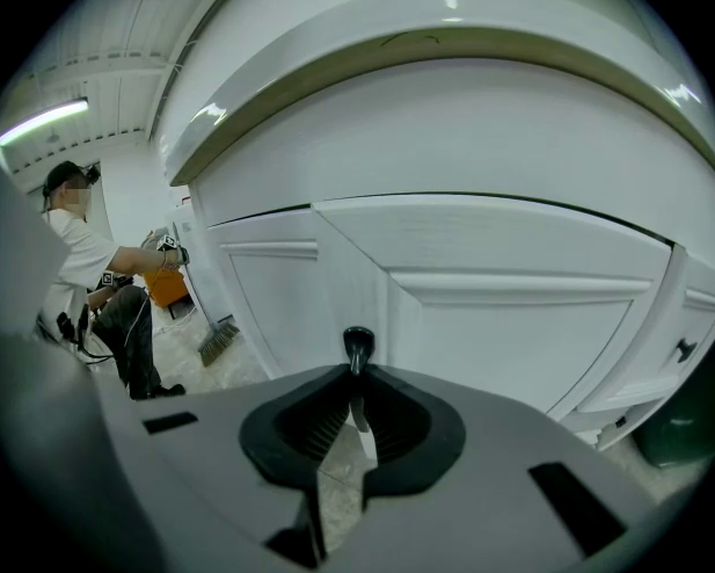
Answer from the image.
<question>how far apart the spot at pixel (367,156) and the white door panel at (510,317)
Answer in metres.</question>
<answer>It comes to 0.174 metres.</answer>
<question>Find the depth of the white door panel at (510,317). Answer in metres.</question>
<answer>0.123 metres or so.</answer>
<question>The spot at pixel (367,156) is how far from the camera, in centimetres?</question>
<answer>10.4 centimetres, roughly.</answer>
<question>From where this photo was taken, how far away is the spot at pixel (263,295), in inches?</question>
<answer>Its depth is about 10.2 inches.</answer>
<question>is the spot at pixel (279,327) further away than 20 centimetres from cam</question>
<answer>yes</answer>
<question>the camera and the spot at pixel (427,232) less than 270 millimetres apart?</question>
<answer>yes</answer>
